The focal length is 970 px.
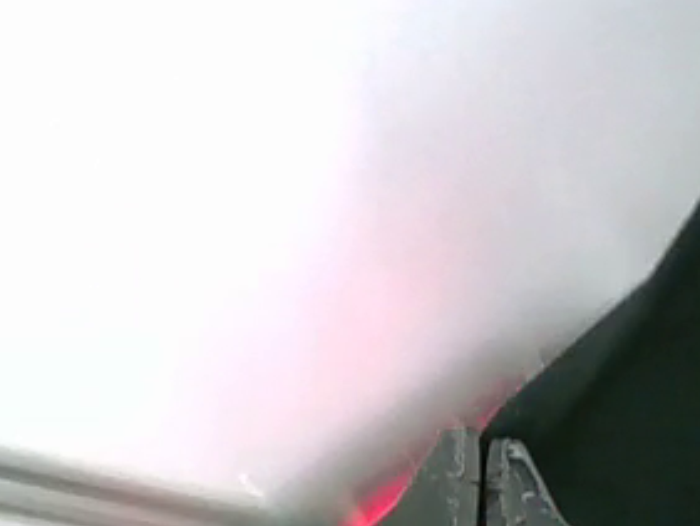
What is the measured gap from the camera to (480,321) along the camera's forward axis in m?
0.606

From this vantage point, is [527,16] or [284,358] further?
[284,358]

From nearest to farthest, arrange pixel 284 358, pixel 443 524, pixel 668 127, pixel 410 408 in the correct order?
pixel 443 524
pixel 668 127
pixel 284 358
pixel 410 408

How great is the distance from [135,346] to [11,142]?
0.152 m

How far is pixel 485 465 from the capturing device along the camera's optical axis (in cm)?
12.8

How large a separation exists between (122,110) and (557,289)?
0.282m

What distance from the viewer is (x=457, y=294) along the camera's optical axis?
584 millimetres

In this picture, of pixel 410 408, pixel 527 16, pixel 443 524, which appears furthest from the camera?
pixel 410 408

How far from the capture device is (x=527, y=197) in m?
0.533

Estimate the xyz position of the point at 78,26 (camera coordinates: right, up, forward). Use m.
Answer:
(-0.108, 0.095, 0.419)

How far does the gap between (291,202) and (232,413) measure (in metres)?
0.180

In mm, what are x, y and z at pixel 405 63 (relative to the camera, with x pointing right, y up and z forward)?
(27, 92, 456)

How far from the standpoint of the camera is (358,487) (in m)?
0.665

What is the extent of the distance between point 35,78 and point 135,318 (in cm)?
15.9

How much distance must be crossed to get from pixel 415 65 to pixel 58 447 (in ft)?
1.094

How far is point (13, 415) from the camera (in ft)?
1.933

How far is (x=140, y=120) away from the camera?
1.498 feet

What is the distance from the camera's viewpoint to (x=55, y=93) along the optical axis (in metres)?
0.439

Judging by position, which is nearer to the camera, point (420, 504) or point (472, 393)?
point (420, 504)

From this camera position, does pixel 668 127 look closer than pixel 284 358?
Yes

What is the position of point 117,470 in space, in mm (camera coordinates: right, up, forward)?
(-148, -135, 647)

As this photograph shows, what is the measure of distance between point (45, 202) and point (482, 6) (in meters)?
0.223

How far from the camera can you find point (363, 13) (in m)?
0.434
